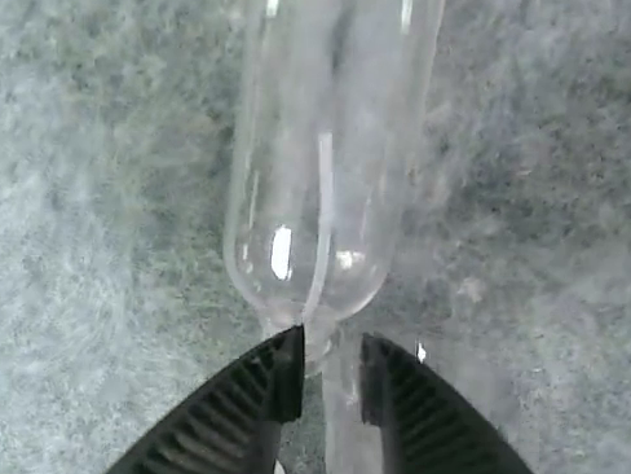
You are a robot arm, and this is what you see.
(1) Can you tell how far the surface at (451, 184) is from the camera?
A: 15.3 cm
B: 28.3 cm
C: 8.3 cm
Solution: A
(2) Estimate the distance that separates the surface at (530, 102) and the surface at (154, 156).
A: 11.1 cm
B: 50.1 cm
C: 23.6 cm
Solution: A
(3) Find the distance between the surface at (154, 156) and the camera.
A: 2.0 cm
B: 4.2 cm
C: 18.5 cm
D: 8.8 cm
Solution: C
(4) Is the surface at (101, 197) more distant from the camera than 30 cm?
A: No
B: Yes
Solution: A
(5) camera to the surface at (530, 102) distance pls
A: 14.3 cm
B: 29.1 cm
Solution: A
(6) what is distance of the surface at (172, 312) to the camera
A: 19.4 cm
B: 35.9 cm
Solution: A
